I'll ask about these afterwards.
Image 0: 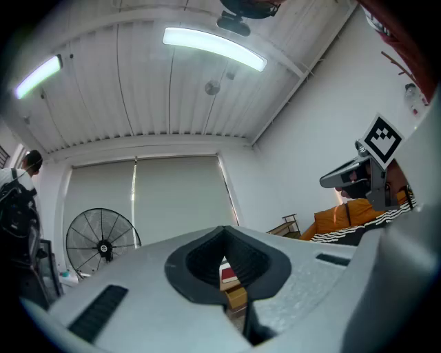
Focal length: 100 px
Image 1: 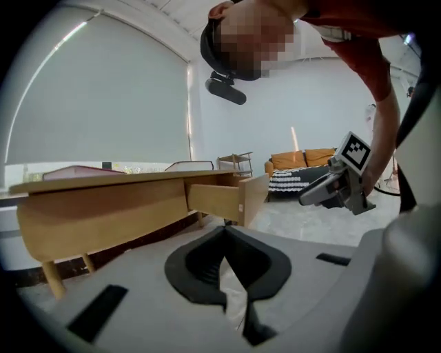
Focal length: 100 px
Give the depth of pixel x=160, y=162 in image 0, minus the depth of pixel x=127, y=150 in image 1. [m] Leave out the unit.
1.24

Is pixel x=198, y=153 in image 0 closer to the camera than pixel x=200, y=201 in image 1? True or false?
false

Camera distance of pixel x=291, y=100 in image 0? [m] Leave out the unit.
1.60

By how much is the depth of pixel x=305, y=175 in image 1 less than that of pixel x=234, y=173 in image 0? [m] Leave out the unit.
1.09

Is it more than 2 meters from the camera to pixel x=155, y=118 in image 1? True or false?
false

